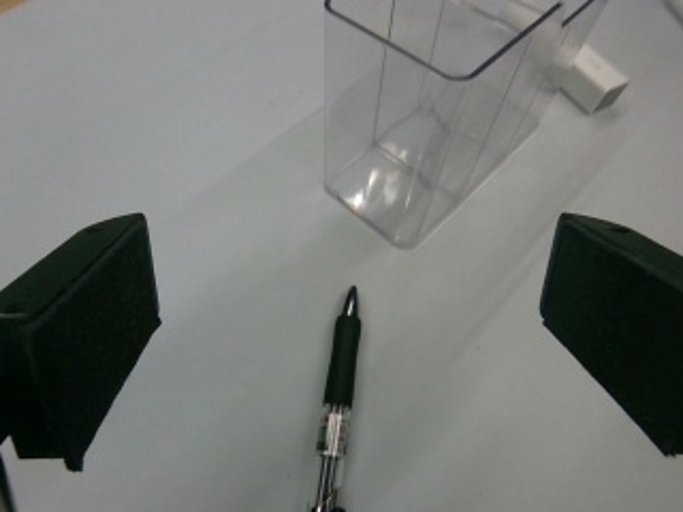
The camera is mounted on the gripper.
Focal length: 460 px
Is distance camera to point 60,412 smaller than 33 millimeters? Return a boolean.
False
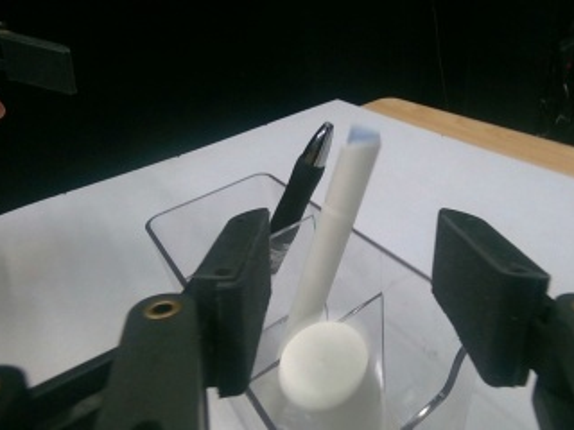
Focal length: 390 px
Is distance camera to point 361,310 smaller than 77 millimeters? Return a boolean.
False
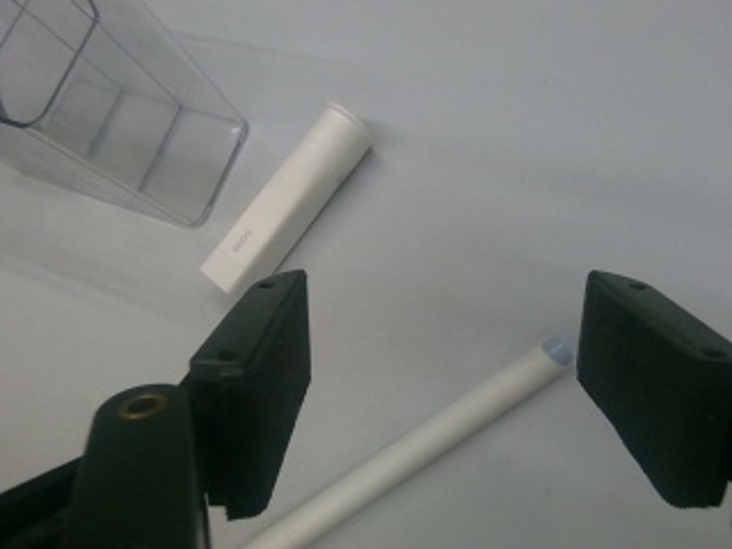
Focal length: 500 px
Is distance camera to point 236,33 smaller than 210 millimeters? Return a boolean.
False
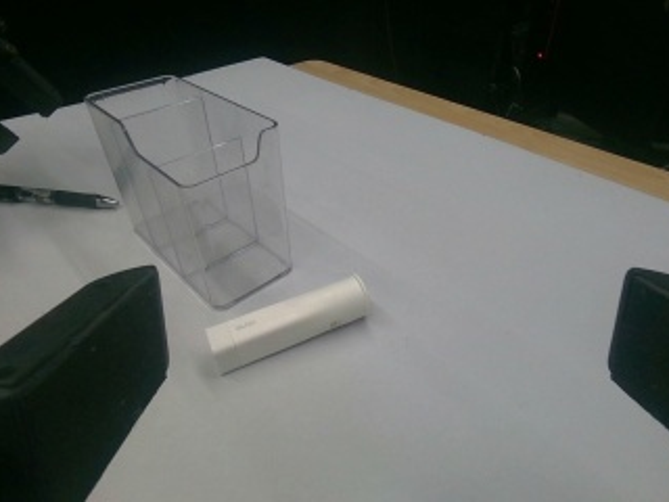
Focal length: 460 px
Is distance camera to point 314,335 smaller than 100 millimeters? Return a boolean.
False
